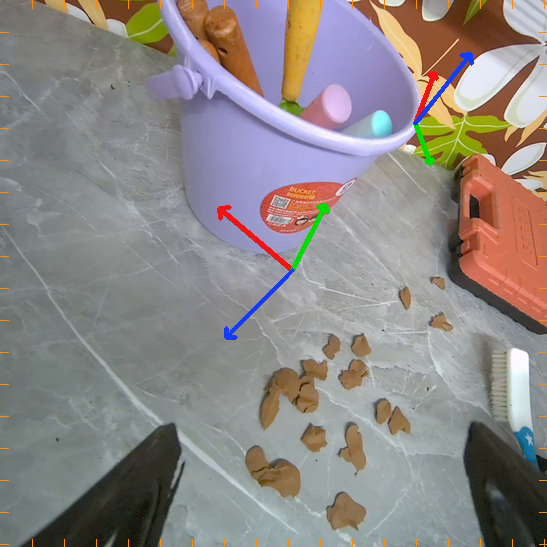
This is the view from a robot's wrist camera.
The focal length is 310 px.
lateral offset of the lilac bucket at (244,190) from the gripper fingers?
6.1 centimeters to the left
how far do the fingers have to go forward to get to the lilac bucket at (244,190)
around 18.5 centimeters
